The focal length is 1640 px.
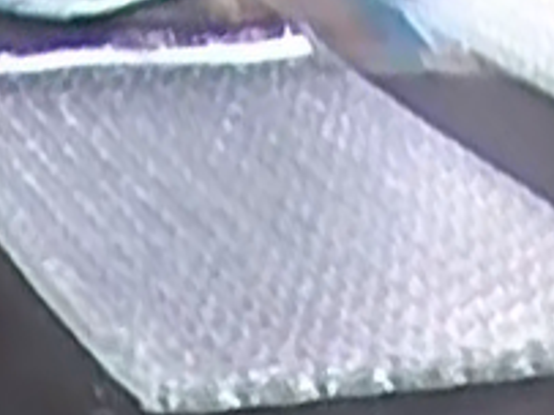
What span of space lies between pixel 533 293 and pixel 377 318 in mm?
55

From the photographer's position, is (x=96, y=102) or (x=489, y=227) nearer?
(x=489, y=227)

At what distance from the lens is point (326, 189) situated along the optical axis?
1.867 feet

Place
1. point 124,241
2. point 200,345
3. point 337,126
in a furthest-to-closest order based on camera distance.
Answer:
point 337,126
point 124,241
point 200,345

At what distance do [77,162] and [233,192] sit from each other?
0.058 meters

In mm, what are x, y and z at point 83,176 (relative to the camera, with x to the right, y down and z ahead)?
(-66, -11, 563)

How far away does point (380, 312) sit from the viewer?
467 mm

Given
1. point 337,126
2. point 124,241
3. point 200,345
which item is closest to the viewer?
point 200,345

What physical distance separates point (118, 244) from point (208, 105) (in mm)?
149

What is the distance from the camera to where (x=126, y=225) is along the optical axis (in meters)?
0.522

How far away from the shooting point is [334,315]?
46.4 centimetres

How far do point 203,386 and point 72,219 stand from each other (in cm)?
12.6

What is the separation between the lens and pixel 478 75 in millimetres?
749

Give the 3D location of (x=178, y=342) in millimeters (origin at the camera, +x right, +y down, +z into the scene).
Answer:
(-26, 36, 438)

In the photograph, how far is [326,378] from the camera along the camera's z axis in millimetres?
422

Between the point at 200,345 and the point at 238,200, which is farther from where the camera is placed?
the point at 238,200

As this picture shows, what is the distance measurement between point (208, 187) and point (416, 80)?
0.216 m

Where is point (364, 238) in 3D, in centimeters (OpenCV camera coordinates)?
(2.8, 1.0, 52.8)

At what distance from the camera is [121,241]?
1.670 feet

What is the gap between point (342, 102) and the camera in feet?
2.163

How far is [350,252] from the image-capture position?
51.3 centimetres

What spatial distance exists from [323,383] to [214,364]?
0.029 meters
